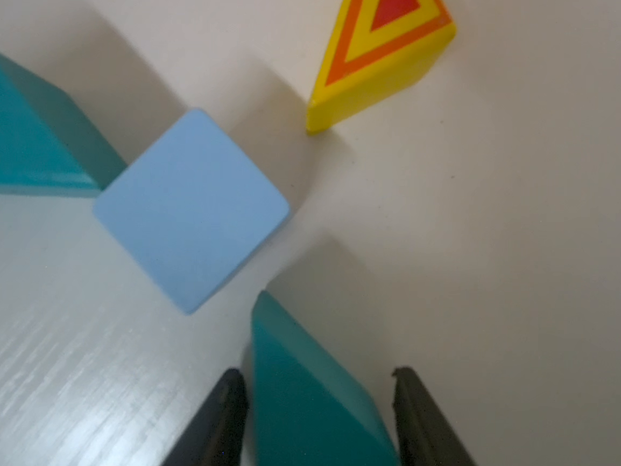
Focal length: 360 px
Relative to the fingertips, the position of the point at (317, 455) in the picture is lower.
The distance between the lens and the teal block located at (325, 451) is 3.0 in.
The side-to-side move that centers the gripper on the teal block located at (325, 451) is 0.1 in right.
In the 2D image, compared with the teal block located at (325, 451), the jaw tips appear higher.
